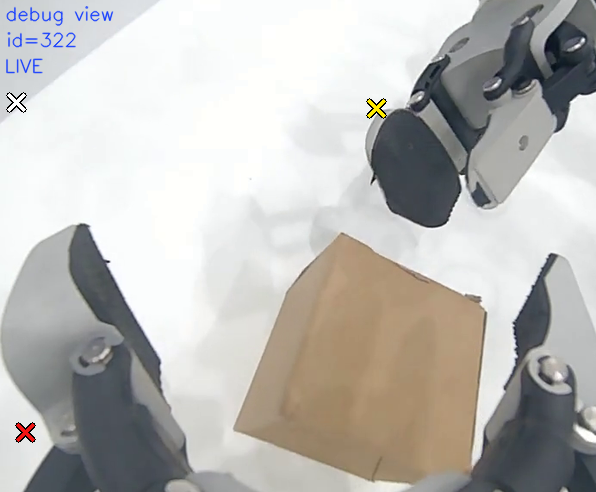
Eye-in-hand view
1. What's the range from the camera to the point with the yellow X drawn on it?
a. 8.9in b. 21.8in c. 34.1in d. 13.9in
d. 13.9in
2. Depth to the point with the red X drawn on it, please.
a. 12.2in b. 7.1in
b. 7.1in
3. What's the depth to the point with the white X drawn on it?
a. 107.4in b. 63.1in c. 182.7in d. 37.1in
d. 37.1in
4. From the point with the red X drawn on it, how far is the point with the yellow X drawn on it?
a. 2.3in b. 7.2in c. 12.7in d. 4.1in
c. 12.7in
